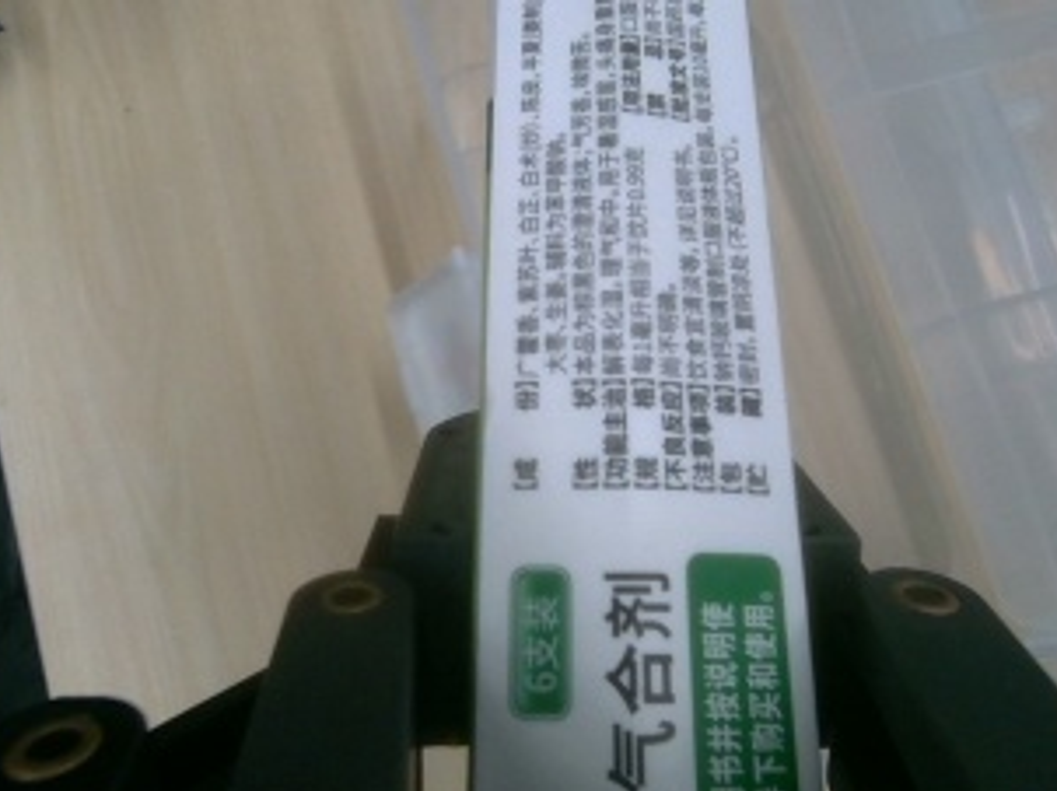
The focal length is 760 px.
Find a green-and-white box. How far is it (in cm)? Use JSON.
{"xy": [642, 631], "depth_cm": 7.0}
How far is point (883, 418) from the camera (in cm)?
35.6
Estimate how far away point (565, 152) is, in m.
0.086
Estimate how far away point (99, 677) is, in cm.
31.5
